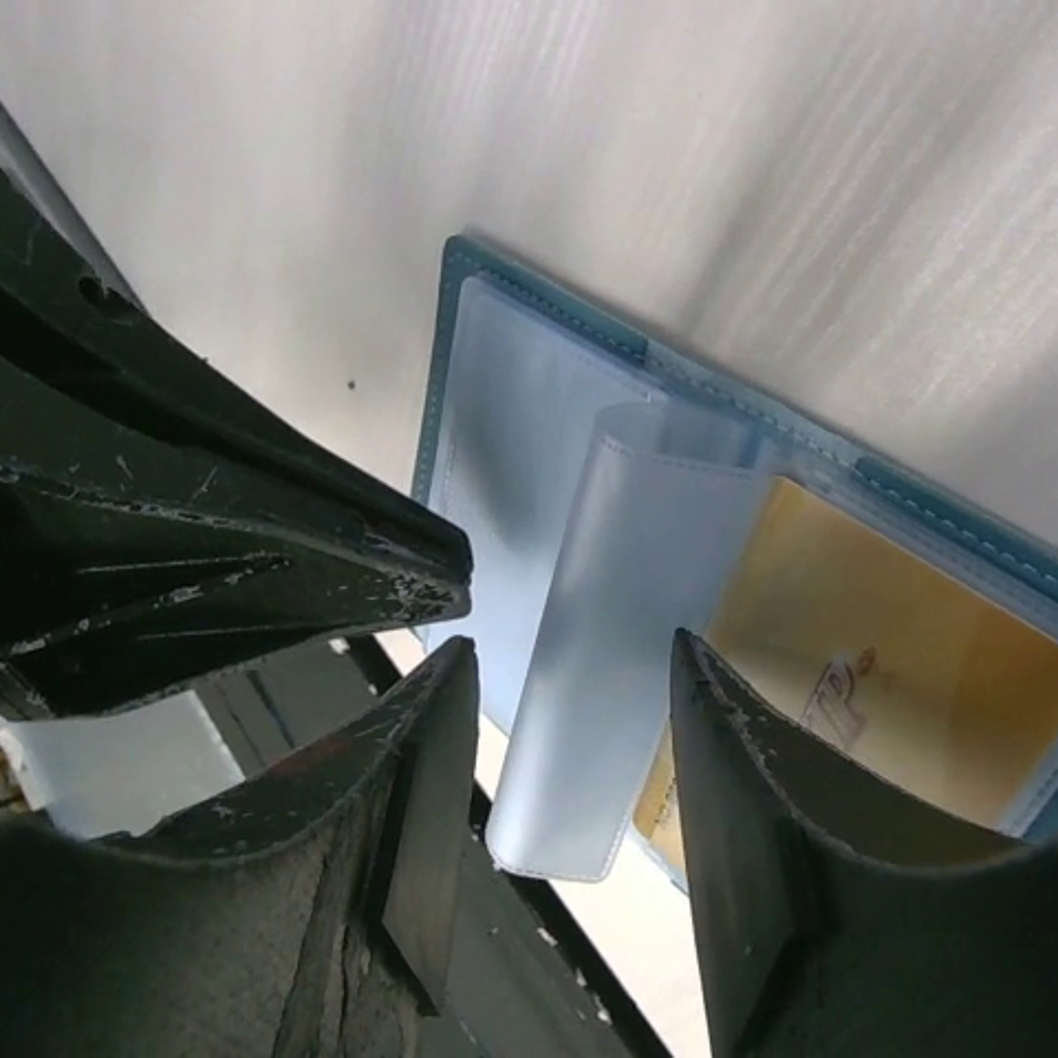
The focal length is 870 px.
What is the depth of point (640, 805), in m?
0.183
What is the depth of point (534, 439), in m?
0.174
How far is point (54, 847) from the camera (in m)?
0.034
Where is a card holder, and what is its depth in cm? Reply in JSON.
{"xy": [605, 468], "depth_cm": 13.9}
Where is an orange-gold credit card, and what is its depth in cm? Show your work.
Location: (937, 688)
Edges: (737, 565), (1045, 755)
Size in pixels = √((1045 - 737)² + (755 - 565)²) = 362 px
True size ≈ 5.4 cm
Distance from the camera = focal length · true size / size in pixels = 870 · 5.4 / 362 = 13.0 cm
